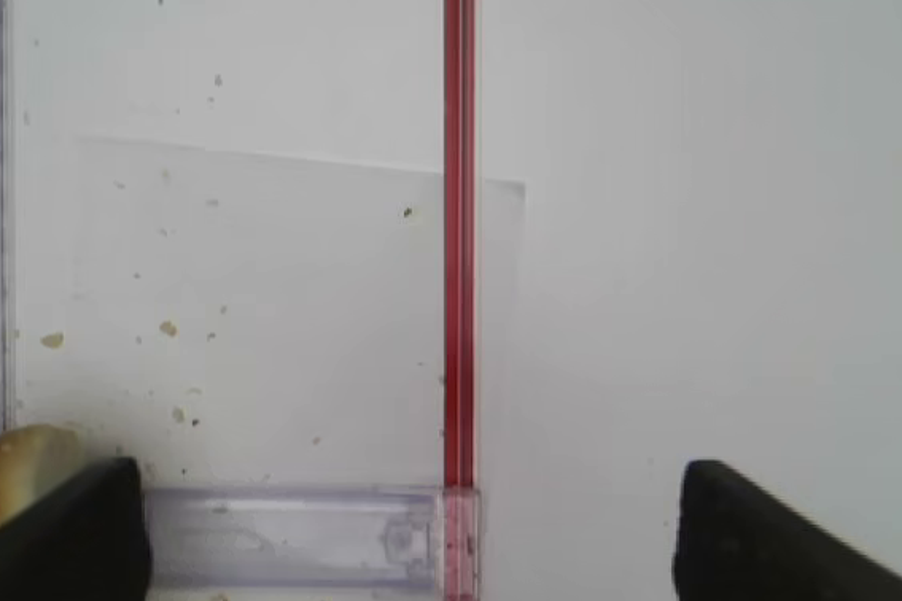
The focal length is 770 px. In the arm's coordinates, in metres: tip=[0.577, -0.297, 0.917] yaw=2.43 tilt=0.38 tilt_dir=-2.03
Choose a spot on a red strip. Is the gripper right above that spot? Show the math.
Red strip: pixel (457, 431)
Where the gripper would land: (451, 394)
Offset right in the picture ~ 0.002 m
Offset up in the picture ~ -0.013 m
Picture right, in the arm's axes = (cos(yaw), sin(yaw)) = (cos(2.43), sin(2.43)) = (-0.757, 0.653)
Picture up, in the arm's axes = (-sin(yaw), cos(yaw)) = (-0.653, -0.757)
Move = offset right * picture right + offset up * picture up = 0.002 * (-0.757, 0.653) + (-0.013) * (-0.653, -0.757) = (0.007, 0.011) m
Target = tip + move = (0.577, -0.297) + (0.007, 0.011) = (0.584, -0.286) m
Length of the move = sqrt(0.007**2 + 0.011**2) = 0.013 m
Lined up (within 0.02 m)? 0.013 < 0.02, so yes
